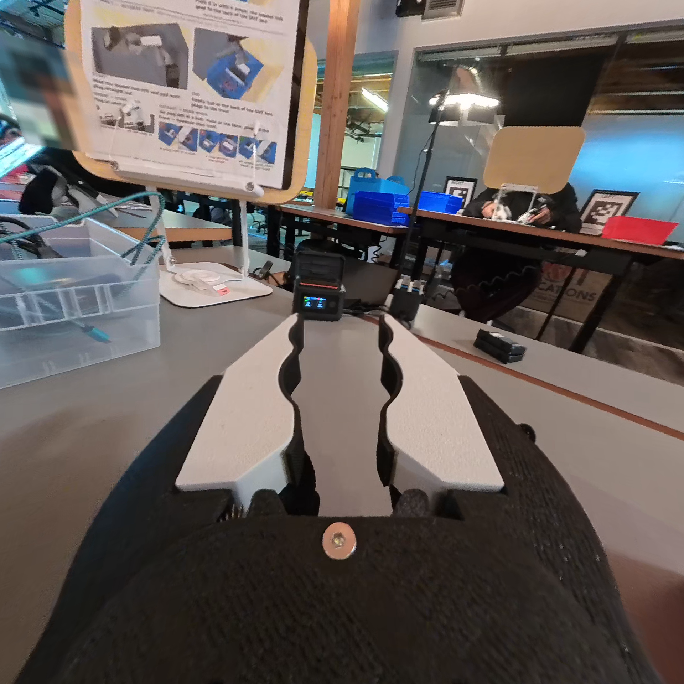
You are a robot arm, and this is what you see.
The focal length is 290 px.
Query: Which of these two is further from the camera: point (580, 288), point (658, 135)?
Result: Point (580, 288).
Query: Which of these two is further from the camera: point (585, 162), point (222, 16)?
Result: Point (585, 162).
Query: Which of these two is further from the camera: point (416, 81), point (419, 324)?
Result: Point (416, 81).
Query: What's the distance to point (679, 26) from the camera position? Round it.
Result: 2.2 m.
